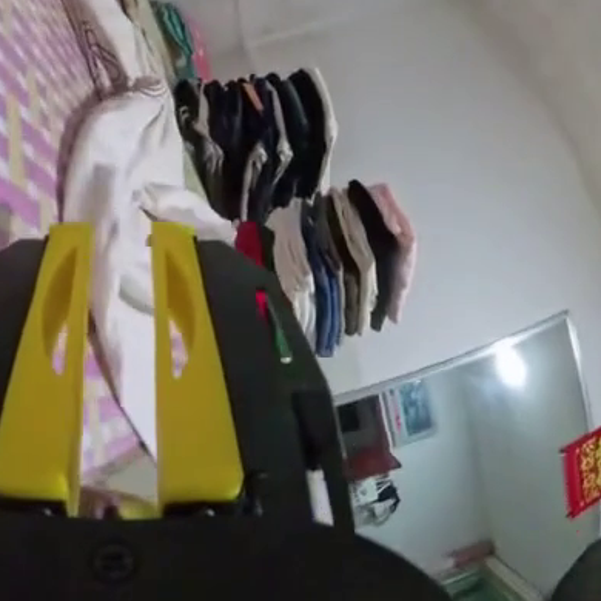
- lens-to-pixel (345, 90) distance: 2.40 meters
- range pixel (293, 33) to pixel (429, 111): 0.97 meters
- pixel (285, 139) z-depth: 1.15 meters
